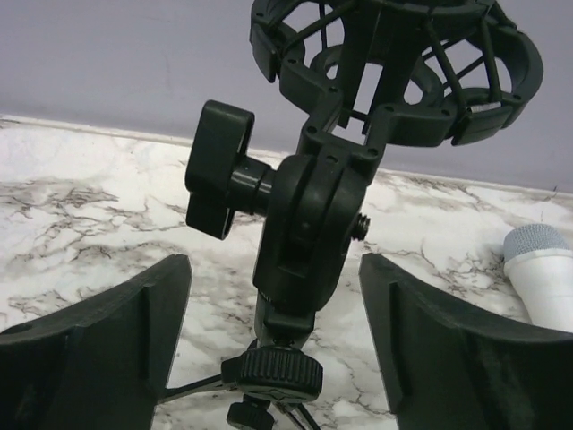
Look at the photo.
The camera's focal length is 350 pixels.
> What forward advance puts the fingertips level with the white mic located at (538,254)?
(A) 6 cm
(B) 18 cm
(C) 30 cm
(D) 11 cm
A
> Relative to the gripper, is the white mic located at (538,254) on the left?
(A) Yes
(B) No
B
